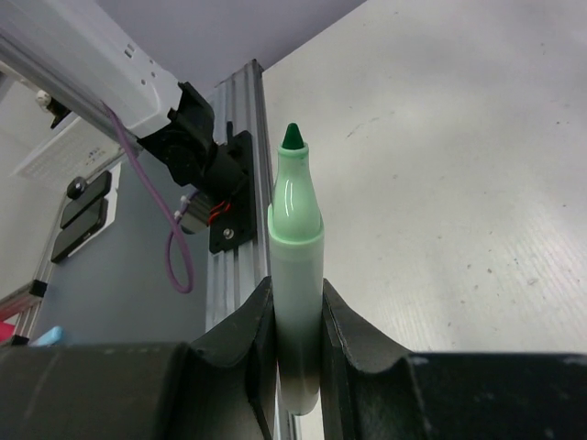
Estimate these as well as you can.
**Question:** what is distance of point (x=418, y=345) to the camera
**Answer:** Point (x=418, y=345) has a depth from the camera of 28 centimetres.

**Question:** the depth at point (x=529, y=306)?
**Answer:** The distance from the camera to point (x=529, y=306) is 25 centimetres.

**Question:** Depth comparison between point (x=233, y=293) and point (x=204, y=71): which is farther?
**Answer:** Depth comparison of point (x=233, y=293) and point (x=204, y=71): the farther is point (x=204, y=71).

